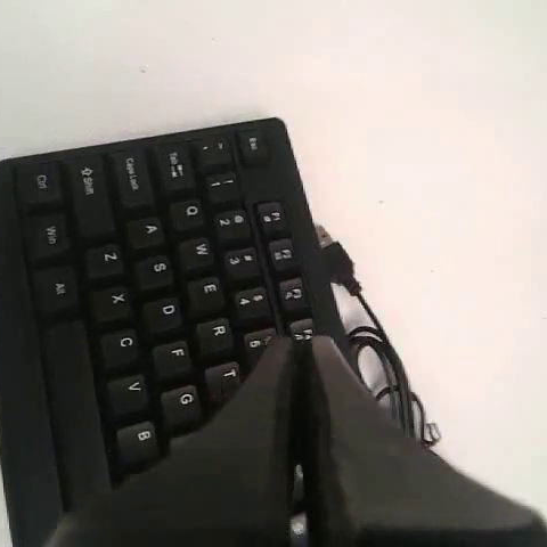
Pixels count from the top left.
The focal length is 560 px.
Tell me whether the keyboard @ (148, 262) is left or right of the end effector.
With respect to the fingers, the keyboard is located on the left.

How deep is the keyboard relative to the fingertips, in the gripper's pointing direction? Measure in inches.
The remaining forward travel before the fingers are even with the keyboard is 4.9 inches.

